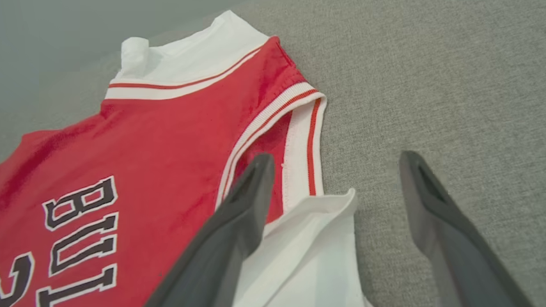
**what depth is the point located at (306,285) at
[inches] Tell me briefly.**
Depth: 5.2 inches.

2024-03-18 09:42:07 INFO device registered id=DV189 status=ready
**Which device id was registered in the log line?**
The registered device id is DV189.

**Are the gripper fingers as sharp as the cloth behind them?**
No, they look blurrier.

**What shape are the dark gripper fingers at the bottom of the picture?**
They are long and tapered, getting narrower towards their rounded tips.

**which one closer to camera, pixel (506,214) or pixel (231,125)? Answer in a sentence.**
That would be pixel (506,214).

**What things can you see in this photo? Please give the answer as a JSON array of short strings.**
["red and white garment with lettering", "grey fabric surface", "two dark gripper fingers"]

